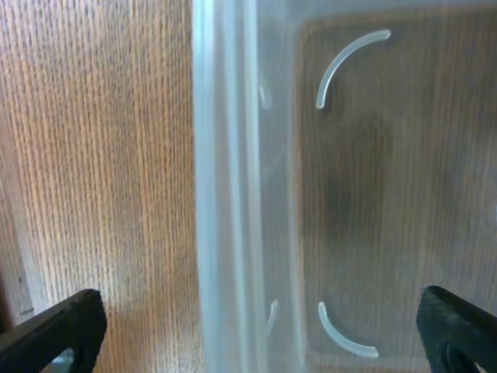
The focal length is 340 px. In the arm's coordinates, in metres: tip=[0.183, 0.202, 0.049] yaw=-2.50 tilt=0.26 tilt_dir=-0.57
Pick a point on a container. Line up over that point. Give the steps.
Container: pixel (395, 113)
Spot straight below the gripper: (275, 232)
Offset right in the picture: about 0.048 m
Offset up in the picture: about 0.054 m
Picture right, in the arm's axes = (cos(yaw), sin(yaw)) = (cos(-2.50), sin(-2.50)) = (-0.801, -0.598)
Picture up, in the arm's axes = (-sin(yaw), cos(yaw)) = (0.598, -0.801)
Move = offset right * picture right + offset up * picture up = 0.048 * (-0.801, -0.598) + 0.054 * (0.598, -0.801) = (-0.006, -0.072) m
Goal = tip + move = (0.183, 0.202) + (-0.006, -0.072) = (0.177, 0.130) m
Distance to move = sqrt((-0.006)^2 + (-0.072)^2) = 0.072 m
Lined up to begin with (within 0.02 m)? 0.072 >= 0.02, so no
